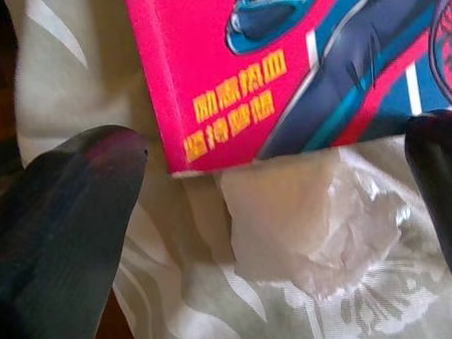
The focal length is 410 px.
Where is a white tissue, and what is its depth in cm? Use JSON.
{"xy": [320, 216], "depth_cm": 10.9}
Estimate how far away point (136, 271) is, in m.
0.15
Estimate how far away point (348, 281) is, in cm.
11.8
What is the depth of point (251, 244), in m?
0.12
